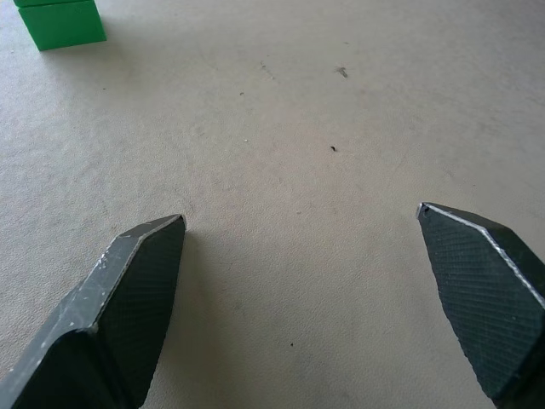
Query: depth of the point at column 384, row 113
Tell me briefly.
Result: The point at column 384, row 113 has a depth from the camera of 147 mm.
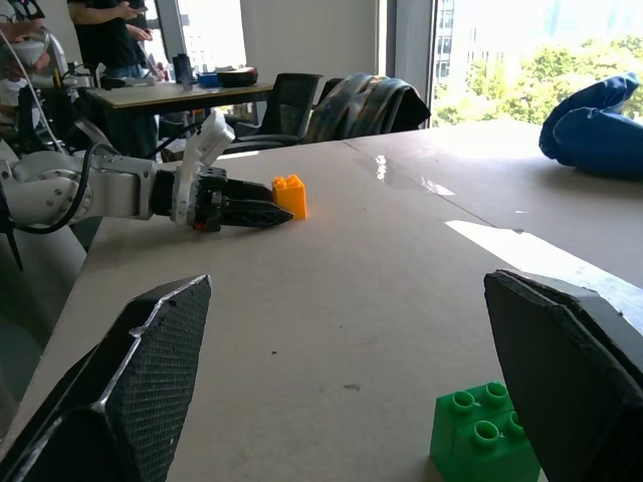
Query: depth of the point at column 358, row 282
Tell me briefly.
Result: The point at column 358, row 282 has a depth from the camera of 316 mm.
